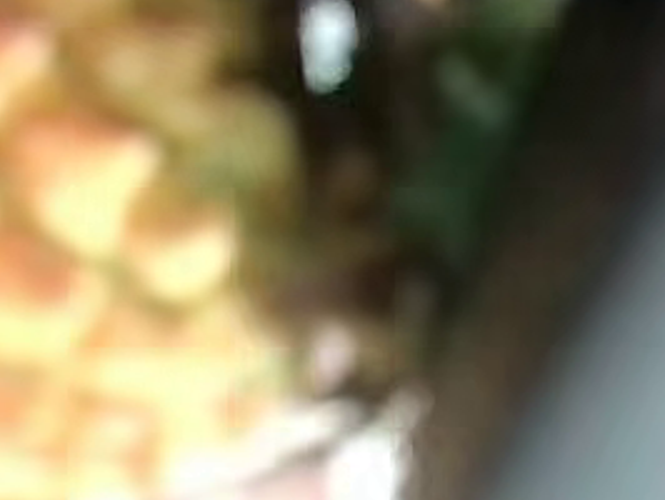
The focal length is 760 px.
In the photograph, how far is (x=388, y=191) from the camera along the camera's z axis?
9.4 centimetres

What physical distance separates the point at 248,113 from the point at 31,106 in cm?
2.2

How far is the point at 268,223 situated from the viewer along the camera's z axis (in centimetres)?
9.2

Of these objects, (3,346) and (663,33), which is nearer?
(663,33)

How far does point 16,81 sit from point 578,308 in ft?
0.199

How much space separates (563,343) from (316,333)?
0.039 meters

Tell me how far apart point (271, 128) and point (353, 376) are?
3.3 cm

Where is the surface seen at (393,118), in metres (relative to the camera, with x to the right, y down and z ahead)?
(0.008, -0.016, 0.093)

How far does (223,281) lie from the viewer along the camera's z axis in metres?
0.093

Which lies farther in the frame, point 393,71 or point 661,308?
point 393,71

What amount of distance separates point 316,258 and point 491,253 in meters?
0.026

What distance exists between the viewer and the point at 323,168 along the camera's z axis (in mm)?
93

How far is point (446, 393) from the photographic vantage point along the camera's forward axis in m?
0.085

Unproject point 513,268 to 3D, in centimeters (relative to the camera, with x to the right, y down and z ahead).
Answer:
(1.7, 0.2, 7.0)

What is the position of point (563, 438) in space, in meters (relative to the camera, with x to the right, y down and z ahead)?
(0.021, 0.017, 0.070)

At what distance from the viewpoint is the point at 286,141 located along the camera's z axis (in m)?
0.091

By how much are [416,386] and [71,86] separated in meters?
0.053

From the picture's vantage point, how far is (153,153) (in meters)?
0.086

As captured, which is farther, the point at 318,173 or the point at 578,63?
the point at 318,173

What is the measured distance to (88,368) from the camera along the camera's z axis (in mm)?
97

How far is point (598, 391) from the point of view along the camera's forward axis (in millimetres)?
65
